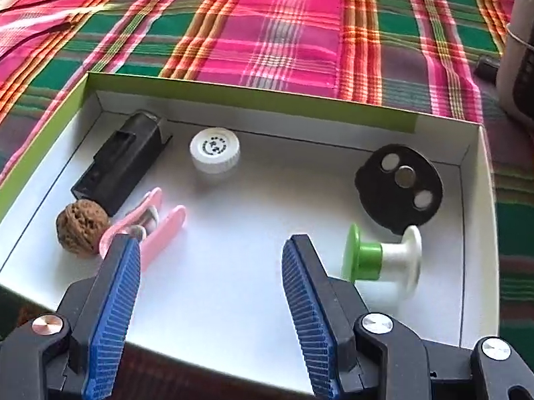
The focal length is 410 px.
Mirror the photo across its vertical centre line. From the white cap at (214,152), which way is the black block at (120,162) now, right or left?
[1] right
[2] left
1
Counting pixel columns from the left edge, does the pink clip at (154,222) come before the middle column?
[1] no
[2] yes
2
Looking at this photo directly, which side of the picture is the pink clip at (154,222) on, left or right?
[1] right
[2] left
2
If you rotated this photo by 180 degrees, would the pink clip at (154,222) be the higher of the two, compared with the white cap at (214,152)?
[1] yes
[2] no
1
If a plate must go to the left of both the black block at (120,162) and the white cap at (214,152) in the image, which one must it go beside, the white cap at (214,152) or the black block at (120,162)?
[1] the white cap
[2] the black block
2
If I poke the walnut at (80,224) on its right side, will it slide toward the centre of the photo?
[1] yes
[2] no
2
